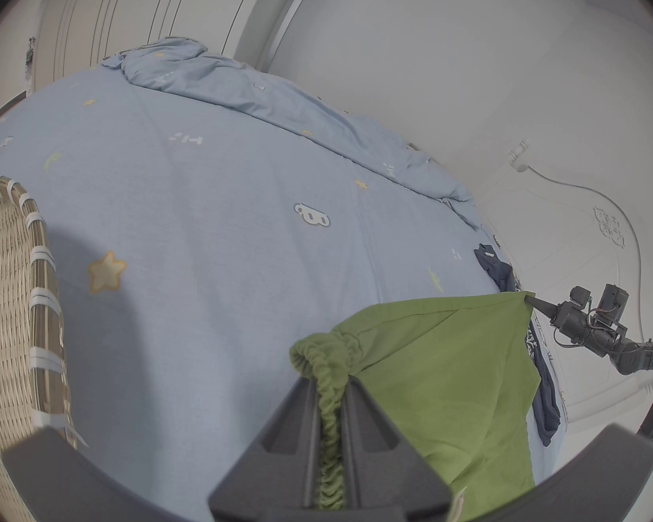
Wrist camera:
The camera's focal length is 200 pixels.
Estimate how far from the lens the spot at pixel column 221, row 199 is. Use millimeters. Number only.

208

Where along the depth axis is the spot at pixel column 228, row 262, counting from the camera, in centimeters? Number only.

17.1

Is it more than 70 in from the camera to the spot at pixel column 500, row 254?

No.

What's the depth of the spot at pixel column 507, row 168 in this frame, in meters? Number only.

0.911

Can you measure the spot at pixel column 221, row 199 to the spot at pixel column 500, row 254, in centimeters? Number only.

116.2

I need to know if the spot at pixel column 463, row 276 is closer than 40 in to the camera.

Yes.

